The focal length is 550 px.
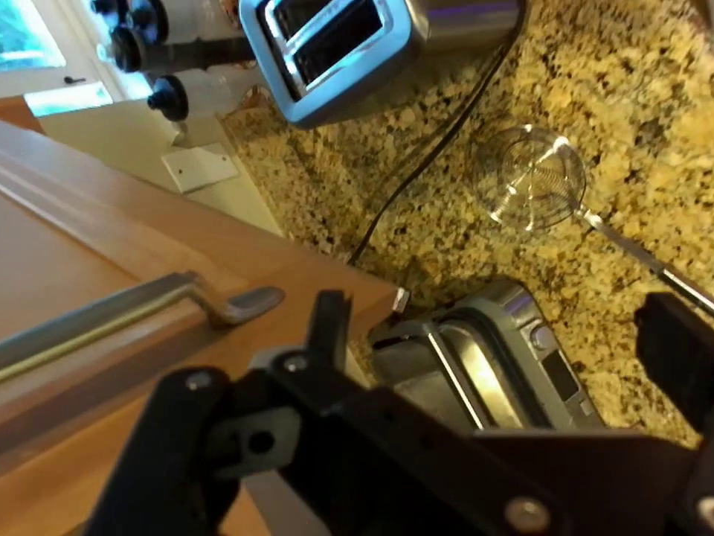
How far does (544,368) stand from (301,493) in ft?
2.238

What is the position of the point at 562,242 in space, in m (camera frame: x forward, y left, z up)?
(0.710, -0.274, 0.034)

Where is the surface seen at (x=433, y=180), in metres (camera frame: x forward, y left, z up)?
(0.823, -0.118, 0.133)

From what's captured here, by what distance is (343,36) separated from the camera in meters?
0.618

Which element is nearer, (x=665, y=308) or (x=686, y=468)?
(x=686, y=468)

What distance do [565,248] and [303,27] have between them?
16.92 inches

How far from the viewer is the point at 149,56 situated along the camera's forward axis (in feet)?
2.731

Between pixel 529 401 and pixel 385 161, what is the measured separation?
428 mm

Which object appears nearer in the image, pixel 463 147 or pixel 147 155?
pixel 463 147

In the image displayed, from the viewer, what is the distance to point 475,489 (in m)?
0.072

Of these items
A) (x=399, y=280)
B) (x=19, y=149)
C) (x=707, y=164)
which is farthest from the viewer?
(x=399, y=280)

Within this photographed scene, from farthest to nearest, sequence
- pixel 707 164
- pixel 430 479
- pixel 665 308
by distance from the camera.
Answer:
pixel 707 164 → pixel 665 308 → pixel 430 479

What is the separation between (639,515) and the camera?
0.076m

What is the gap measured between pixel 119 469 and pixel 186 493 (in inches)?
0.52

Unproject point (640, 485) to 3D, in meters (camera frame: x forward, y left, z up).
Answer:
(0.082, -0.044, -0.034)

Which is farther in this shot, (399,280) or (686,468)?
(399,280)

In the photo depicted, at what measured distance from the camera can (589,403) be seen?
744mm

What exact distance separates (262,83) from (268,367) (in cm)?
87.6

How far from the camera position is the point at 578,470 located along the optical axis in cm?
8.5

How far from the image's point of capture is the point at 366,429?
0.088 m

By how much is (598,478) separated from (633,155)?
616 millimetres

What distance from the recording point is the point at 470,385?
68.8 cm

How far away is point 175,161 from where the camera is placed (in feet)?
2.984
